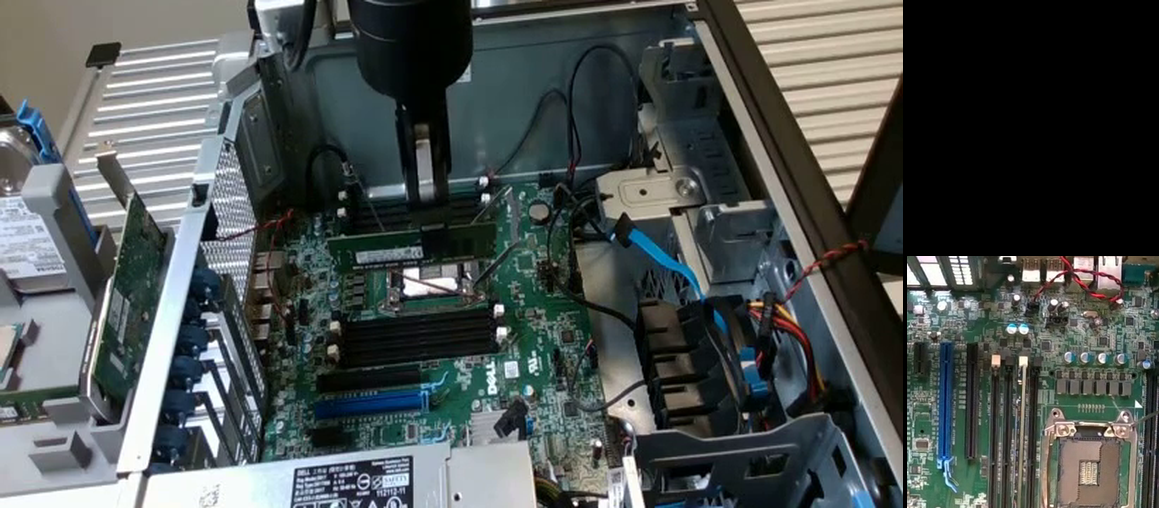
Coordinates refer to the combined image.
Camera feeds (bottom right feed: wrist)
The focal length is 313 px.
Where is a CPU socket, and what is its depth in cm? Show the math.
Pixel: (1087, 472)
Edge pixels: (1041, 472), (1135, 475)
Size in pixels = sqrt((1135 - 1041)^2 + (475 - 472)^2) = 94 px
True size ≈ 7.7 cm
Depth = focal length * true size / size in pixels = 313 * 7.7 / 94 = 25.6 cm
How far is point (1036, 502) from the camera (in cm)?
25.3
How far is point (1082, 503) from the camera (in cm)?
25.2
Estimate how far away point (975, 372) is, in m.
0.245
